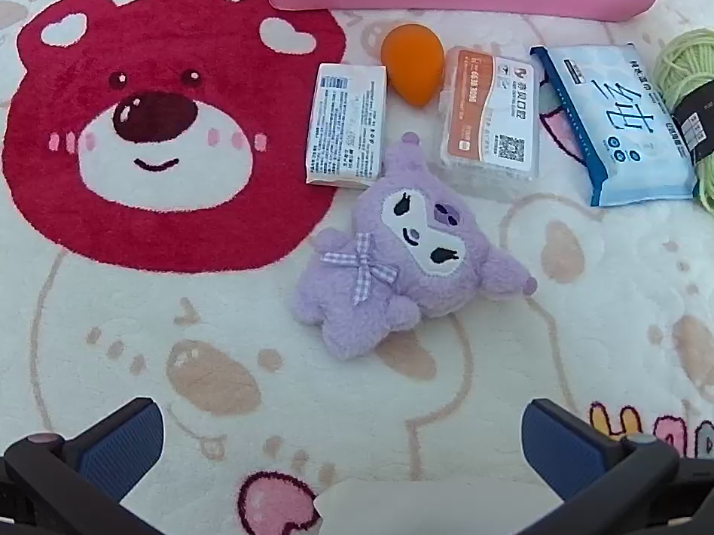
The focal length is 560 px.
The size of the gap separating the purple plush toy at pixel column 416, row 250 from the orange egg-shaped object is 0.039 m.
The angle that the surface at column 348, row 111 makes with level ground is 1°.
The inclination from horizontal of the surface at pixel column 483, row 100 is 2°.
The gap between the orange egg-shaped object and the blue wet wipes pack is 0.065 m.
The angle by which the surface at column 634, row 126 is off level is 5°.
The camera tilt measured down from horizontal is 69°.
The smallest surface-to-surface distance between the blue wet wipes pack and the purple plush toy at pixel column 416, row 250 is 0.082 m.
